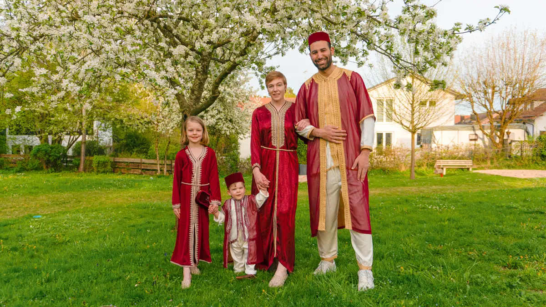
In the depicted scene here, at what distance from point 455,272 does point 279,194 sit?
2079 millimetres

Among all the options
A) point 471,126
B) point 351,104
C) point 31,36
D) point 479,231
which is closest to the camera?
point 351,104

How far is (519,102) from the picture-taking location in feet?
67.9

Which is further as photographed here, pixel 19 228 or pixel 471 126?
pixel 471 126

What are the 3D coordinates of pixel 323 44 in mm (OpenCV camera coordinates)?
(506, -1099, 3297)

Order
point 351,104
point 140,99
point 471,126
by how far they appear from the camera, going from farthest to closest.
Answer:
point 471,126 → point 140,99 → point 351,104

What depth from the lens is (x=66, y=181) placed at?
1237cm

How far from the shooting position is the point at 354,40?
5.59 meters

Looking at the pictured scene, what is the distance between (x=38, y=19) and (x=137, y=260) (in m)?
3.66

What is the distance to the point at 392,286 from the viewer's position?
10.6 feet

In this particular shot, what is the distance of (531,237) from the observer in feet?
15.7

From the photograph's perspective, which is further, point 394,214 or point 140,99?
point 140,99

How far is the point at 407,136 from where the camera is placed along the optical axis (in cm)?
2447

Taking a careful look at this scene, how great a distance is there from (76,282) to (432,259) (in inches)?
160

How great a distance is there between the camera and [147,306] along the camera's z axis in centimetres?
301

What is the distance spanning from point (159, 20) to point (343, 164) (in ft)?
14.5

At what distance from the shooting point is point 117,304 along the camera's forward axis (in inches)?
120

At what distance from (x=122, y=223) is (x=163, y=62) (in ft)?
11.5

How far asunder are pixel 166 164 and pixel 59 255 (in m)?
12.4

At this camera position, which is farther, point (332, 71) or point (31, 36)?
point (31, 36)

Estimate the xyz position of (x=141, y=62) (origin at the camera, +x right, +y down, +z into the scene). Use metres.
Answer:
(-1.69, -1.17, 4.21)

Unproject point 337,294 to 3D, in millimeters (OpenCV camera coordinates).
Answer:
(595, 1303, 3025)

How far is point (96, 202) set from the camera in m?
9.34
